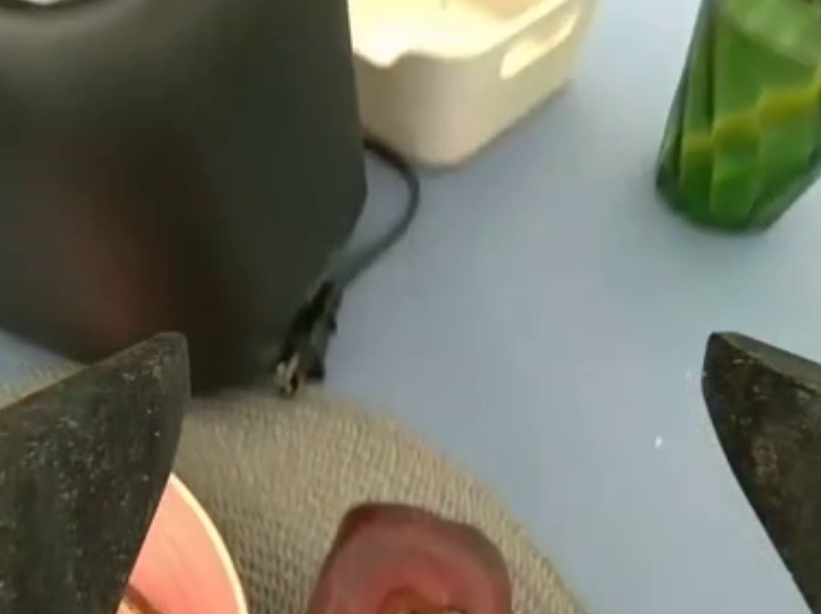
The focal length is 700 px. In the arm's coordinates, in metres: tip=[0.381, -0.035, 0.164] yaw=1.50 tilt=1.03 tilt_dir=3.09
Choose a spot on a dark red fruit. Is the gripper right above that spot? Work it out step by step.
Dark red fruit: at (412, 573)
Spot straight below the gripper: (425, 536)
Gap right in the picture ≈ -0.004 m
Gap up in the picture ≈ -0.008 m
Picture right, in the arm's axes = (cos(yaw), sin(yaw)) = (cos(1.50), sin(1.50)) = (0.071, 0.997)
Picture up, in the arm's axes = (-sin(yaw), cos(yaw)) = (-0.997, 0.071)
Move = gap right × picture right + gap up × picture up = -0.004 × (0.071, 0.997) + (-0.008) × (-0.997, 0.071) = (0.008, -0.005) m
New position = tip + move = (0.381, -0.035) + (0.008, -0.005) = (0.389, -0.040) m
Distance to move = √(0.008² + (-0.005)²) = 0.009 m
Lined up (within 0.02 m)? 0.009 < 0.02, so yes
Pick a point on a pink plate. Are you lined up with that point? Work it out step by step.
Pink plate: at (186, 582)
Spot straight below the gripper: (425, 536)
Gap right in the picture ≈ -0.079 m
Gap up in the picture ≈ 0.000 m
Picture right, in the arm's axes = (cos(yaw), sin(yaw)) = (cos(1.50), sin(1.50)) = (0.071, 0.997)
Picture up, in the arm's axes = (-sin(yaw), cos(yaw)) = (-0.997, 0.071)
Move = gap right × picture right + gap up × picture up = -0.079 × (0.071, 0.997) + 0.000 × (-0.997, 0.071) = (-0.006, -0.079) m
New position = tip + move = (0.381, -0.035) + (-0.006, -0.079) = (0.375, -0.114) m
Distance to move = √((-0.006)² + (-0.079)²) = 0.079 m
Lined up (within 0.02 m)? 0.079 ≥ 0.02, so no
